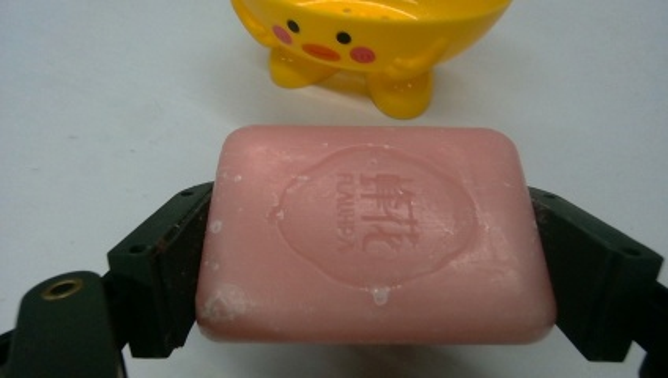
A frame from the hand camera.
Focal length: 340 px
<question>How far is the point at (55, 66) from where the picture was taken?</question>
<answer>about 205 mm</answer>
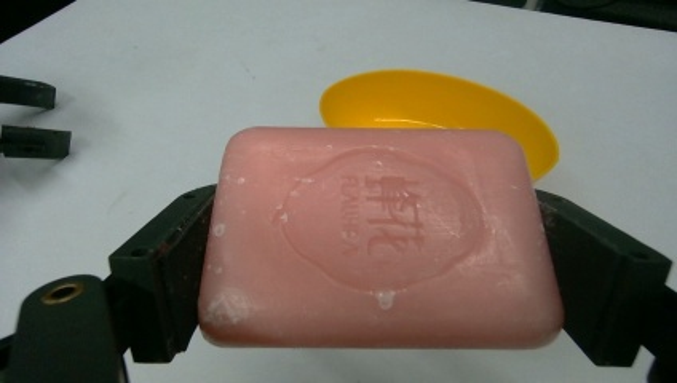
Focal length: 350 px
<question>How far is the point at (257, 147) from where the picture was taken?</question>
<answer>about 82 mm</answer>
